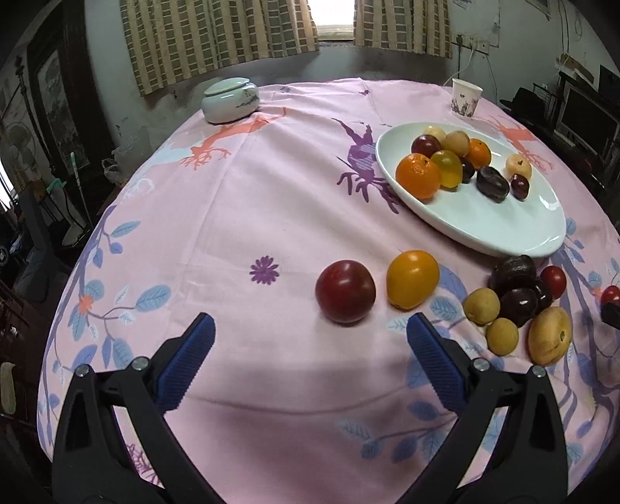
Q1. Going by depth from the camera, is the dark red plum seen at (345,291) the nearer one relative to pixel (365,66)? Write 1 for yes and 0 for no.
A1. 1

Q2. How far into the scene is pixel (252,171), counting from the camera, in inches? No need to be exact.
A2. 11 in, roughly.

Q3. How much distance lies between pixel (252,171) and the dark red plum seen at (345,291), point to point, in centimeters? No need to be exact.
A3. Straight line: 22 cm.

